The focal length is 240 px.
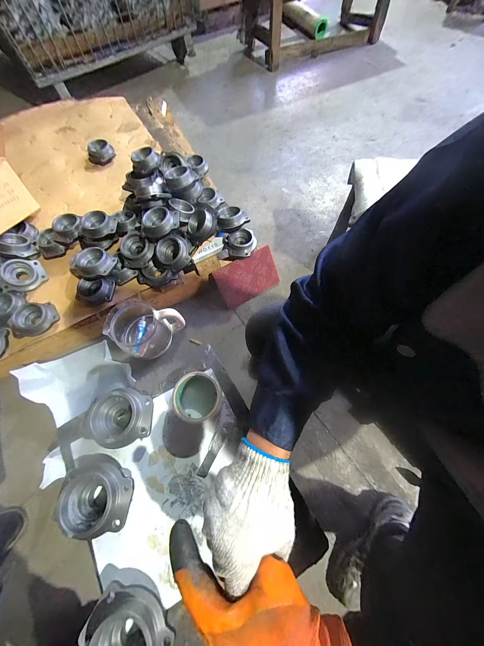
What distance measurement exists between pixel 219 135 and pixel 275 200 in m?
0.586

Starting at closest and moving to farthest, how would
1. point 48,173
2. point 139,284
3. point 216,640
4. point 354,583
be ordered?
point 216,640, point 354,583, point 139,284, point 48,173

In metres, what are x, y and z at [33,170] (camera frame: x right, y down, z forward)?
(-0.896, -0.653, 1.018)

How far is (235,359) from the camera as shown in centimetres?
78.2

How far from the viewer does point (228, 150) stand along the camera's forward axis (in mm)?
1238

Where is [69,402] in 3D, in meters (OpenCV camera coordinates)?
(-0.544, 0.249, 0.747)

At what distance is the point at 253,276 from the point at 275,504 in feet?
2.296

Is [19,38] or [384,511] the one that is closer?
[384,511]

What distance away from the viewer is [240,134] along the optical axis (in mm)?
1306

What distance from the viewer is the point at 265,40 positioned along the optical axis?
176.3 cm

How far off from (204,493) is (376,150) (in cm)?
165.0

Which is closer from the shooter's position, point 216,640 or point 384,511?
point 216,640

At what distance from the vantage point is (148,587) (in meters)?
0.357

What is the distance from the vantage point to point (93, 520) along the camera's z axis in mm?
380

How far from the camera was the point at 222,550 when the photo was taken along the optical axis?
8.49 inches

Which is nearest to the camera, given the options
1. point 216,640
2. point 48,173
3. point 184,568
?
point 216,640

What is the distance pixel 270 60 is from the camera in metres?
1.773

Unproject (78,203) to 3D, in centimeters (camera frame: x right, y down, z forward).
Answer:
(-65.1, -47.6, 94.6)

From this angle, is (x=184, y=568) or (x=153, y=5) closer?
(x=184, y=568)

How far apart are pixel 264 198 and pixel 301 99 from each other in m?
0.916

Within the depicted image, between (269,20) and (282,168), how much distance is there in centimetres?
151.7

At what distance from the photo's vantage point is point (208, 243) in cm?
80.1

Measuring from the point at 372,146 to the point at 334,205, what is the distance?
1.742 ft
